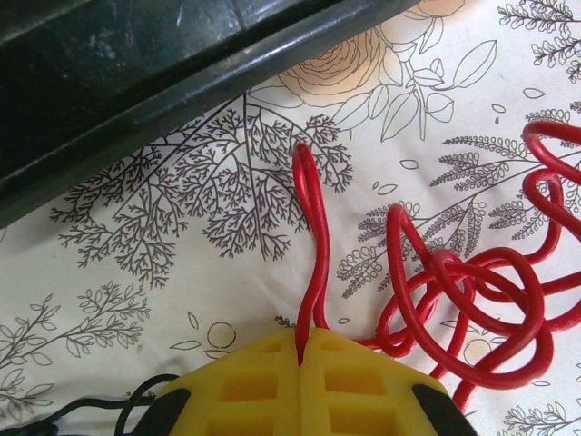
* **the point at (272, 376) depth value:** 71 millimetres
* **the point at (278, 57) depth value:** 72 millimetres
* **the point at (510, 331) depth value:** 84 millimetres
